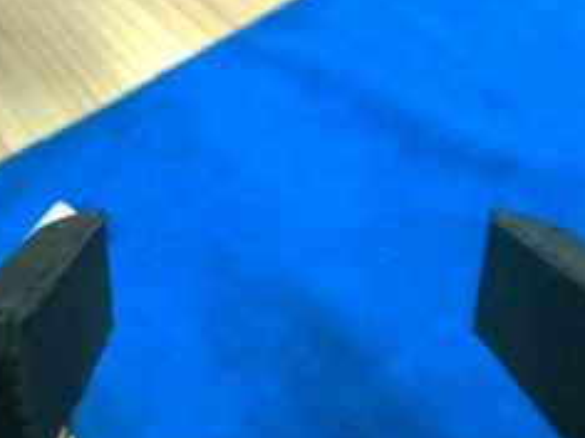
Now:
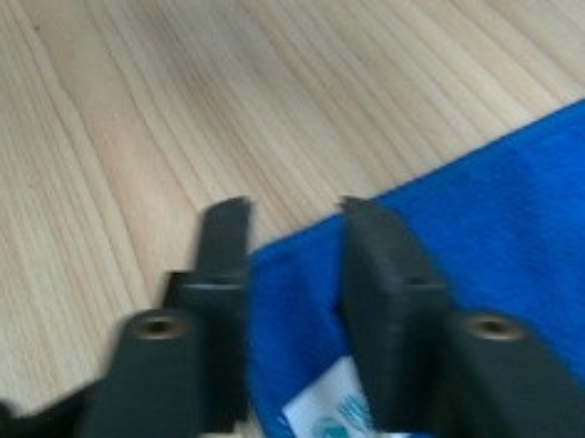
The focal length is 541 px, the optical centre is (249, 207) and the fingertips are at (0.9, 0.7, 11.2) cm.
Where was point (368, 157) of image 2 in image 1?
[68, 101]
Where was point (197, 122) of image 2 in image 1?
out of view
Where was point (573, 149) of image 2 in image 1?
[216, 72]
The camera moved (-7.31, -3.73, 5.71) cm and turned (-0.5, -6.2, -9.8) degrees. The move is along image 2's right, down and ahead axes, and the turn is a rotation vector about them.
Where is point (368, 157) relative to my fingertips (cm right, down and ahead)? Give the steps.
Same point in image 1: (68, 101)
Lens distortion: small
Corrected for the turn = (68, 101) rotated by (0.5, 6.2, 9.8) degrees = (151, 75)
Parallax in x = 151 − 368 = -217 px
Pixels from centre = 151 − 249 = -98 px
Depth = (focal length × move right − pixels from centre × move ahead) / parallax = (541 × (-7.31) − (-98) × 5.71) / (-217) = (-3954.71 − (-559.58)) / (-217) = -3395.13 / (-217) = 15.6 cm
Right of the camera = (x − centre x) × depth / focal length = (368 − 249) × 15.6 / 541 = 3.4 cm
Down from the camera = (y − centre y) × depth / focal length = (157 − 207) × 15.6 / 541 = -1.4 cm
From the fingertips = (right, down, depth) − fingertips = (3.4, -1.4, 15.6) − (0.9, 0.7, 11.2) = (2.5, -2.1, 4.4) cm
Would closing now pinch that exact spot? no
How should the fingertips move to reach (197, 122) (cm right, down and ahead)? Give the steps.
Same point in image 1: out of view, so can't triangulate
Estimated depth ≈ 16.5 cm
Right of the camera = (x − centre x) × depth / focal length = (197 − 249) × 16.5 / 541 = -1.6 cm
Down from the camera = (y − centre y) × depth / focal length = (122 − 207) × 16.5 / 541 = -2.6 cm
From the fingertips = (right, down, depth) − fingertips = (-1.6, -2.6, 16.5) − (0.9, 0.7, 11.2) = (-2.5, -3.3, 5.3) cm
Would closing now pinch that exact spot? no
